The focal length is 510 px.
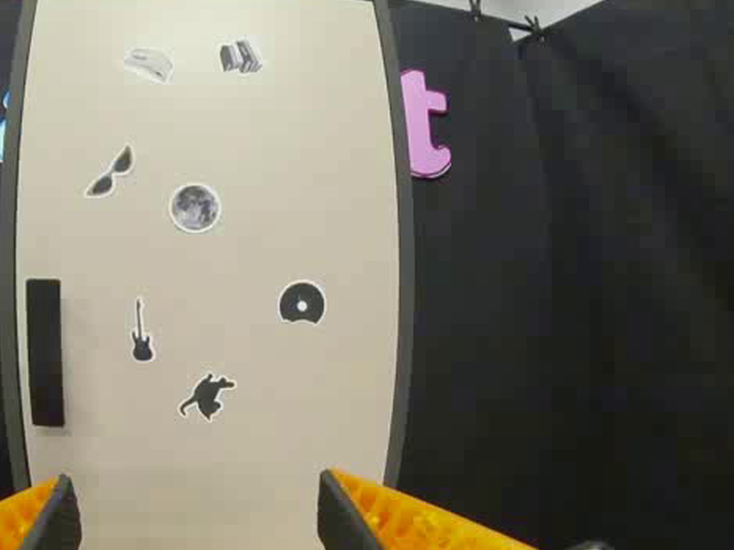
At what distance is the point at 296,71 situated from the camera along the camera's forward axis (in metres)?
0.43

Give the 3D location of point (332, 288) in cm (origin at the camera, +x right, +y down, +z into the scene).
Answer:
(-2.9, 1.3, 44.5)

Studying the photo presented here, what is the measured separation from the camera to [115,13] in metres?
0.38

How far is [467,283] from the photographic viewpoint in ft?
3.77

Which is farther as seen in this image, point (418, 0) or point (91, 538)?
point (418, 0)

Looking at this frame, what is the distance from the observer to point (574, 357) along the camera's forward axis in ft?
3.57

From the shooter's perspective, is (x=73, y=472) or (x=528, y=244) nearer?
(x=73, y=472)

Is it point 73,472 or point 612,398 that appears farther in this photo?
point 612,398

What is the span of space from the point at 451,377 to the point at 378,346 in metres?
0.72

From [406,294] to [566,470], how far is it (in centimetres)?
86.8

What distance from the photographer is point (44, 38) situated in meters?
0.35

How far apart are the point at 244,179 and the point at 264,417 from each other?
0.23 meters

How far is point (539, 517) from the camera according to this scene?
1.06 meters

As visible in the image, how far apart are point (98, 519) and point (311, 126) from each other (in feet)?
1.49

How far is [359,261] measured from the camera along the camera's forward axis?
45.3 centimetres

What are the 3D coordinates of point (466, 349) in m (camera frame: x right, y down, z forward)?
(0.231, 0.187, 1.145)

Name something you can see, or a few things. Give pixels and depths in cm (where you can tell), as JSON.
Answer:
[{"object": "black cloth wall", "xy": [662, 311]}, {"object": "shoe cabinet", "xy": [27, 201], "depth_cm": 35.2}]

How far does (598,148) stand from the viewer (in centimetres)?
104.2
